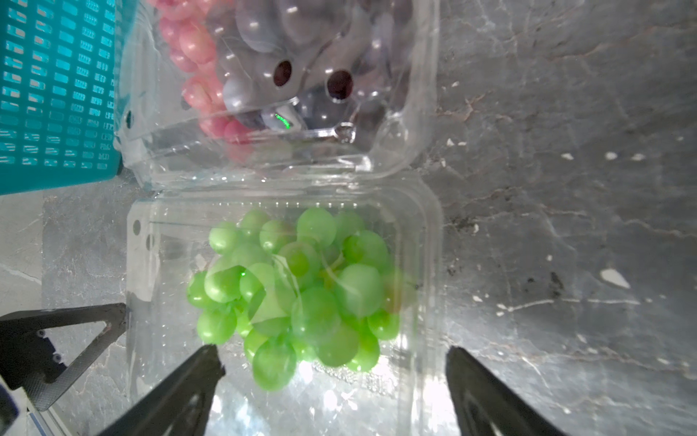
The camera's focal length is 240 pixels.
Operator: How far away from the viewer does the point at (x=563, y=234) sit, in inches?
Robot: 4.2 inches
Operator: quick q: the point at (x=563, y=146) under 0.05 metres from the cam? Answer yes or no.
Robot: No
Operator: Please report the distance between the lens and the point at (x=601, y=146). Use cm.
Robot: 10.2 centimetres
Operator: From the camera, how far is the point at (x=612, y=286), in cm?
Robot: 10.1 centimetres
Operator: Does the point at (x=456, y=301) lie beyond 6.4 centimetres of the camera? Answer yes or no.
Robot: Yes
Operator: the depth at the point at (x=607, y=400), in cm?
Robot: 10.2 centimetres
